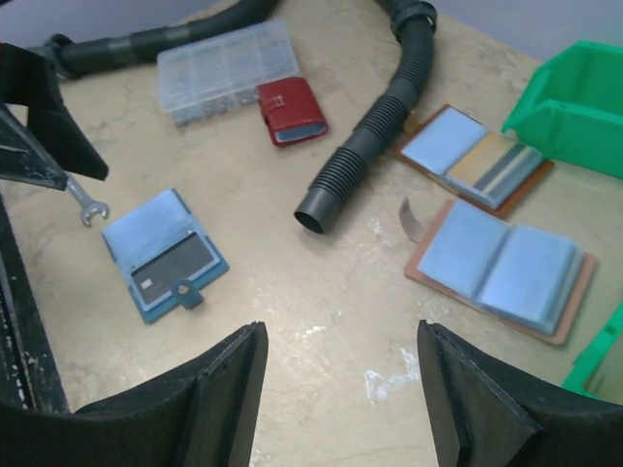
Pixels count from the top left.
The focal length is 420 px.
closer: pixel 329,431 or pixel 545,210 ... pixel 329,431
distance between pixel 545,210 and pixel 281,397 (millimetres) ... 333
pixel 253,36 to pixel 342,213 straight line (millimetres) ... 352
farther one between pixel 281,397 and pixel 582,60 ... pixel 582,60
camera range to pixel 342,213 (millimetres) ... 489
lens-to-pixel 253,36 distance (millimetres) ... 662
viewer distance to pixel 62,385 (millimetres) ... 446
